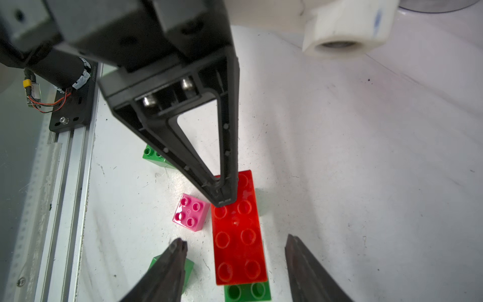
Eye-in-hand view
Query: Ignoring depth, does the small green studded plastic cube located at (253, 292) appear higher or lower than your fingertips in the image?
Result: Lower.
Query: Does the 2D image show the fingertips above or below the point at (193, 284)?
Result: Above.
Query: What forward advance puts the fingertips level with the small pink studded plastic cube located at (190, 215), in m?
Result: 0.080 metres.
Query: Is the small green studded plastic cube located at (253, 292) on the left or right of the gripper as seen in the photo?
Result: Right.
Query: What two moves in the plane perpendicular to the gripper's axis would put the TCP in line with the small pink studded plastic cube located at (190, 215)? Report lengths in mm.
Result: 53 millimetres to the left, 61 millimetres down.
